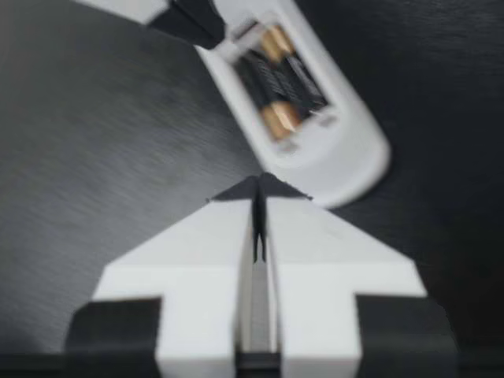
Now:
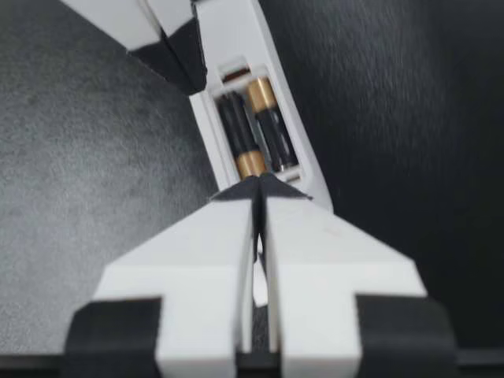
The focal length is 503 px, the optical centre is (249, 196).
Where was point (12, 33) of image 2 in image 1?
[44, 61]
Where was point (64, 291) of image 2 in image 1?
hidden
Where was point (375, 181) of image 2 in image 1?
[428, 101]
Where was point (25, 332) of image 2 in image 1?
hidden
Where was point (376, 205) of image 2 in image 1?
[435, 127]
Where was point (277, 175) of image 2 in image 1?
[311, 123]
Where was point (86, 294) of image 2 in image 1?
hidden
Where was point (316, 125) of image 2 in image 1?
[347, 58]
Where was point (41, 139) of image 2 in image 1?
[89, 154]
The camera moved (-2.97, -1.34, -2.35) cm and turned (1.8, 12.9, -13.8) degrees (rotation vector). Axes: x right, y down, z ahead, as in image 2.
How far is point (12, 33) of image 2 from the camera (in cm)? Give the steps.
Match in image 1: (44, 61)
Lens distortion: small
Corrected for the turn = (44, 61) rotated by (-1.8, -12.9, 13.8) degrees = (-57, -2)
Parallax in x = -57 − 12 = -69 px
Pixels from centre = -57 − 249 = -306 px
Depth = (focal length × move right − pixels from centre × move ahead) ÷ parallax = (503 × (-2.97) − (-306) × (-2.35)) ÷ (-69) = (-1493.91 − 719.1) ÷ (-69) = -2213.01 ÷ (-69) = 32.1 cm
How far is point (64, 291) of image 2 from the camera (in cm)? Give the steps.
Match in image 1: hidden, so can't triangulate
Estimated depth ≈ 28.2 cm
